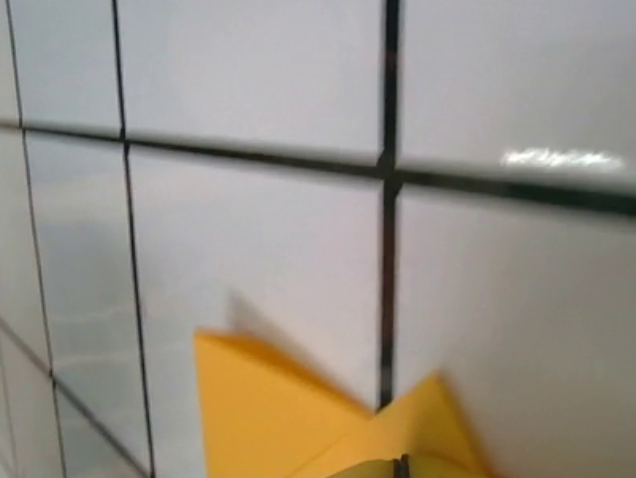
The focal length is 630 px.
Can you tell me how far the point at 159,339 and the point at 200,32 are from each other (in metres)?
0.080

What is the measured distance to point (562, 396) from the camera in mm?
71

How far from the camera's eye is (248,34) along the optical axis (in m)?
0.115

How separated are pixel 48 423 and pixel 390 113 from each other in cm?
25.4

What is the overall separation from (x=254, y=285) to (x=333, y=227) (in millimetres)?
29

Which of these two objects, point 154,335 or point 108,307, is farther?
point 108,307

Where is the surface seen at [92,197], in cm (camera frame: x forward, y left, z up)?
(19.4, 6.6, 1.2)

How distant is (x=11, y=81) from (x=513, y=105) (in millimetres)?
227

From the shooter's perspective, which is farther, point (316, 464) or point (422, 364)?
point (316, 464)

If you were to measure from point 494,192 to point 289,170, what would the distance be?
0.044 meters

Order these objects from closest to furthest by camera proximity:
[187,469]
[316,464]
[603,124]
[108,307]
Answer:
[603,124], [316,464], [187,469], [108,307]

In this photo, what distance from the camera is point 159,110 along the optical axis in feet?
0.490

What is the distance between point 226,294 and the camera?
0.136m

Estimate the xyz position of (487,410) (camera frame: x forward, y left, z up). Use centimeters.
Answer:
(8.1, -2.3, -2.3)

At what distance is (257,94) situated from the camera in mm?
115

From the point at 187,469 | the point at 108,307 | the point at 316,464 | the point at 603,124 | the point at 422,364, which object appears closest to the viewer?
the point at 603,124

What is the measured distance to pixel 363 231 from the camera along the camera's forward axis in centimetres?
9.6

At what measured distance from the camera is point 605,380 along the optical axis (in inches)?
2.61

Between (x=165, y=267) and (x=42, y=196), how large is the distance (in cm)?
10.4

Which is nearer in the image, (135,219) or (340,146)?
(340,146)

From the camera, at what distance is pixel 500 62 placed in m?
0.073

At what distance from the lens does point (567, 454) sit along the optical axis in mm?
72

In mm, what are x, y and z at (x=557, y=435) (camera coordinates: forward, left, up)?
(72, -29, -24)
